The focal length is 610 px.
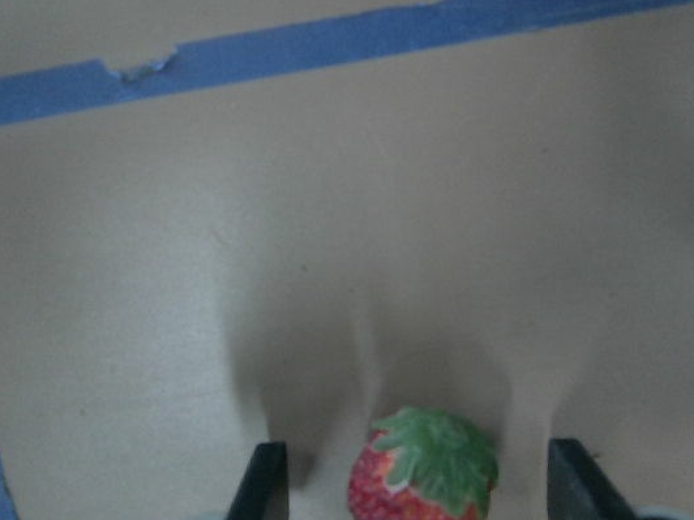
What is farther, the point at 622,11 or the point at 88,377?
the point at 88,377

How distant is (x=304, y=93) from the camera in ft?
0.438

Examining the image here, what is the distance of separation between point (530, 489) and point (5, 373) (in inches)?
5.25

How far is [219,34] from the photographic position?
0.430ft

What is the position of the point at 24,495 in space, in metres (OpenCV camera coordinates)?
(-0.082, 0.060, 0.157)

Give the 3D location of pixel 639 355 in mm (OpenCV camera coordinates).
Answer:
(71, 23, 145)

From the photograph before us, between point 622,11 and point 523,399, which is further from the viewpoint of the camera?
point 523,399

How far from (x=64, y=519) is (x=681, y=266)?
6.52 inches

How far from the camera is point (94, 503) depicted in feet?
0.516

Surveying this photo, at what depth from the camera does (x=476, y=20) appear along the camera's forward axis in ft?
0.424

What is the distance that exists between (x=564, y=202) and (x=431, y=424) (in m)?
0.059

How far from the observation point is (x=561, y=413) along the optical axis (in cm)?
14.9

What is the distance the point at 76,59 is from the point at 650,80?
0.126m

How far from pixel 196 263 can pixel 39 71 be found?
0.176 feet

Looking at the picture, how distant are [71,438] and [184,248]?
0.057 m

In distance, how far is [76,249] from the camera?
14.2cm

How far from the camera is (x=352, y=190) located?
13.8cm

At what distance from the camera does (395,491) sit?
12.5 centimetres

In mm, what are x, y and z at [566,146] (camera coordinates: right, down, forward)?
(50, -26, 135)

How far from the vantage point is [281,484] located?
0.444 ft
